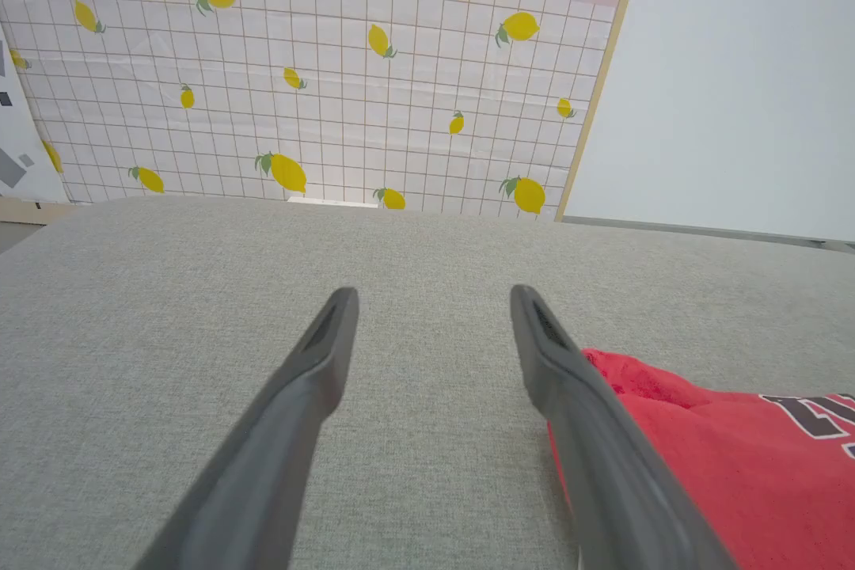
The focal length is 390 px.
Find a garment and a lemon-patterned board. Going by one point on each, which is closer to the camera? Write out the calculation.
Garment: pixel (744, 466), depth: about 16.8 cm
Lemon-patterned board: pixel (308, 103), depth: about 84.3 cm
Comparison: 16.8 < 84.3
Closer to the camera: garment
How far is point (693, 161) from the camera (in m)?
1.091
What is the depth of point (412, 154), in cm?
90.6
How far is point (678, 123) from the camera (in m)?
1.034
